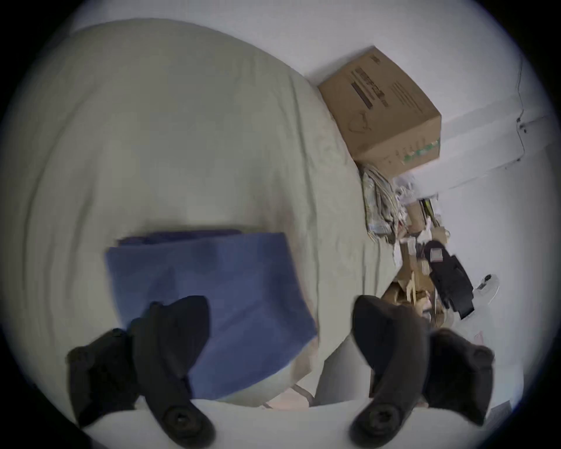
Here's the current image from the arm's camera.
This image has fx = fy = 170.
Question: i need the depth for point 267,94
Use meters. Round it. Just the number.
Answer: 0.38

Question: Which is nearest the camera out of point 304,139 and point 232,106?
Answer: point 232,106

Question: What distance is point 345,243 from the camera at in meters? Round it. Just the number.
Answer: 0.41

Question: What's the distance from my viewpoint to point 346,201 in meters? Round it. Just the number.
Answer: 0.49

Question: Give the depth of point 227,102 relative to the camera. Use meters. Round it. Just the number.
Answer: 0.27

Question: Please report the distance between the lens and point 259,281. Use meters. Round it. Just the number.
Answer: 0.20

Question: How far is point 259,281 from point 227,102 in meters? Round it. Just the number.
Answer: 0.34

